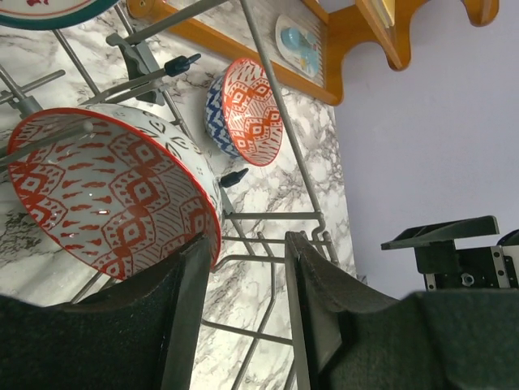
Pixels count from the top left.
(1) find the forward offset of the teal-rimmed plate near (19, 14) from the fingertips along the tool axis
Measure in cm. Leave out the unit.
Solution: 6.2
(2) whats the distance gripper tips -> the rack near (135, 53)
Measure in cm. Leave out the unit.
Solution: 13.8
(3) The red-patterned bowl near (242, 118): still ahead of the fingertips after they advance 10 centimetres in the direction they face?
Solution: Yep.
(4) Compute the lateral displacement of the red-patterned bowl near (242, 118) from the center of the fingertips. Measure in cm.
Solution: 1.6 to the left
(5) The teal-rimmed plate, relative to the gripper: left side or right side?
Solution: left
